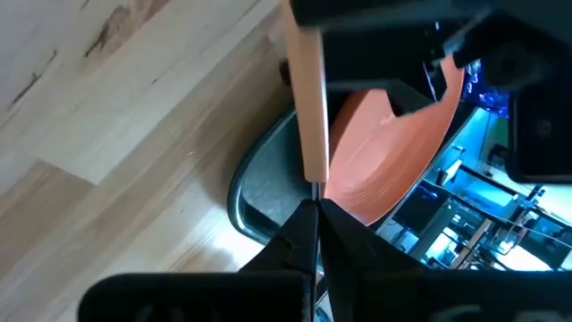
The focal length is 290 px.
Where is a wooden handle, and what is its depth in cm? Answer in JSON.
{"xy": [302, 38], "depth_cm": 7.6}
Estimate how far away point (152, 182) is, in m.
0.198
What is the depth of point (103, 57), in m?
0.145
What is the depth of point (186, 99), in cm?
18.5
